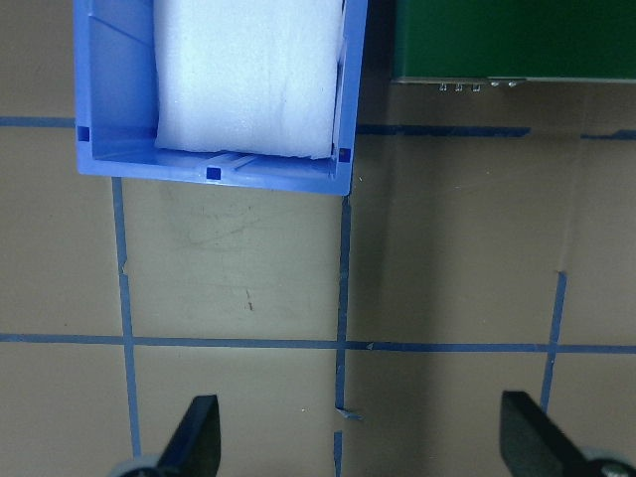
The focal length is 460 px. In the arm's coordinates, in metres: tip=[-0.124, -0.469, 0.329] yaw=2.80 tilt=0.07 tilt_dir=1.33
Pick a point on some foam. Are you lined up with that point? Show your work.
Foam: at (248, 67)
Where the gripper would land: (331, 235)
Offset right in the picture: about -0.073 m
Offset up in the picture: about 0.165 m
Picture right, in the arm's axes = (cos(yaw), sin(yaw)) = (cos(2.80), sin(2.80)) = (-0.942, 0.335)
Picture up, in the arm's axes = (-sin(yaw), cos(yaw)) = (-0.335, -0.942)
Move = offset right * picture right + offset up * picture up = -0.073 * (-0.942, 0.335) + 0.165 * (-0.335, -0.942) = (0.013, -0.180) m
Goal = tip + move = (-0.124, -0.469) + (0.013, -0.180) = (-0.111, -0.649) m
Length of the move = sqrt(0.013^2 + (-0.180)^2) = 0.180 m
Lined up (within 0.02 m)? 0.180 >= 0.02, so no
